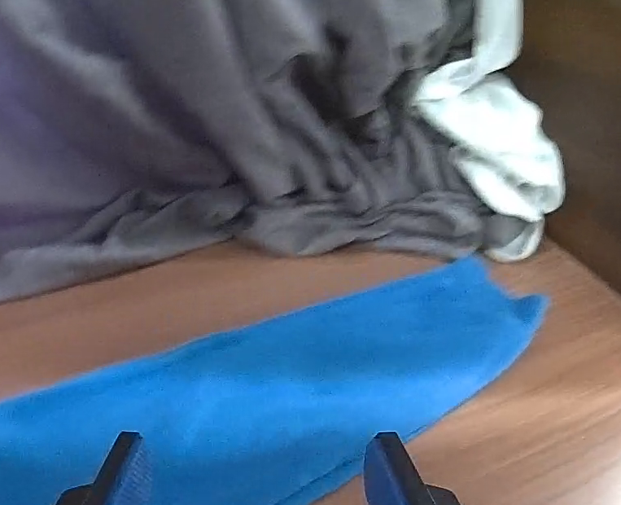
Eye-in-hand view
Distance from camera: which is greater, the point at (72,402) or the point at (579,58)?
The point at (579,58)
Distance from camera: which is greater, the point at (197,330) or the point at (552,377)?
The point at (197,330)
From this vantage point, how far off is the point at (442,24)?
Approx. 33.8 cm
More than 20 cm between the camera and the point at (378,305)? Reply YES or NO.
YES
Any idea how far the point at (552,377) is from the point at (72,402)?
Approx. 33.4 cm
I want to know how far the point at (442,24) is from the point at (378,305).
Approx. 21.9 cm
